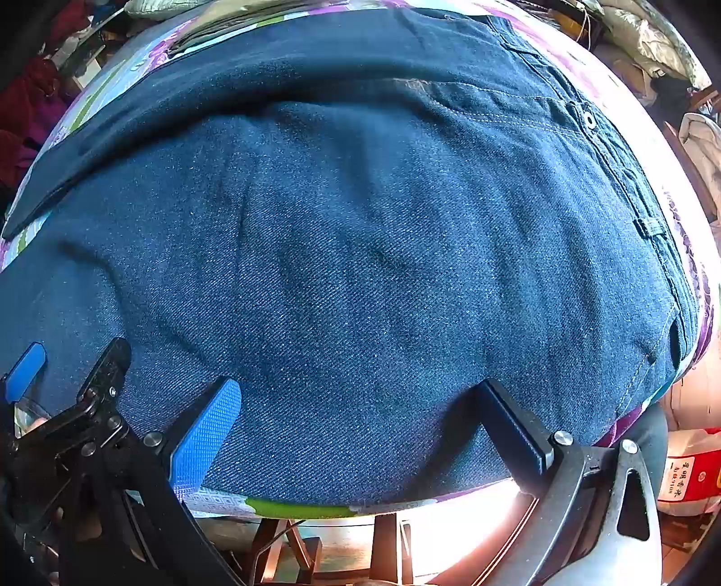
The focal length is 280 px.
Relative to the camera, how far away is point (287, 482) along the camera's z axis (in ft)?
0.283

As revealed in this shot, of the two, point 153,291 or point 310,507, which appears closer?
point 310,507

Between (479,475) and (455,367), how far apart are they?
48 millimetres

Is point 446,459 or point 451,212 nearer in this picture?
point 446,459

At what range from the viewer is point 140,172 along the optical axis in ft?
0.425

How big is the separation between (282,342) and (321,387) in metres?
0.023

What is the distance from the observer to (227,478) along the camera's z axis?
8.3cm

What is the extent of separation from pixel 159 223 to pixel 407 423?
0.157 metres

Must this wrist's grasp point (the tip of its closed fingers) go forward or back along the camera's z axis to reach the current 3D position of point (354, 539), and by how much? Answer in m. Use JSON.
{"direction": "forward", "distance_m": 0.360}

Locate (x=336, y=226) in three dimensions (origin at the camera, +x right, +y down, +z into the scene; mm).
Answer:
(-10, -32, 115)

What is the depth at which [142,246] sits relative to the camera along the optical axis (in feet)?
0.377

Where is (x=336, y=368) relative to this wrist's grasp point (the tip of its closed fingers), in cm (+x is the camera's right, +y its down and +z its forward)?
(-1.0, -1.2, -2.9)

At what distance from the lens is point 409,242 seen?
11.3 cm

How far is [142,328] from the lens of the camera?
10.4 centimetres

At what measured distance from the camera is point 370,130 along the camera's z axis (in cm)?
13.4

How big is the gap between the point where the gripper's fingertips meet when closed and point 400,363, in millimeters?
34

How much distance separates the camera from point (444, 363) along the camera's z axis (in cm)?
10.2

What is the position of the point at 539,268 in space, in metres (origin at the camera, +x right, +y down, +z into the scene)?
(0.085, -0.015, 0.110)

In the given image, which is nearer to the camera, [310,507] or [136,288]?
[310,507]

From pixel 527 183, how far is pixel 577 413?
0.122 metres

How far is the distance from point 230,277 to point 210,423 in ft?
0.204

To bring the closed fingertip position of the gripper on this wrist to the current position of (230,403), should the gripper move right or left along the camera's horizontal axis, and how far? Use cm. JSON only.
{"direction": "left", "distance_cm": 4.8}

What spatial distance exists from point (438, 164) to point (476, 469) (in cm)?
14.3

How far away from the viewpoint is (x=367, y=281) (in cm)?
10.9

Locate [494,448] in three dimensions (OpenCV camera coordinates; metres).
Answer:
(0.054, 0.060, 0.091)
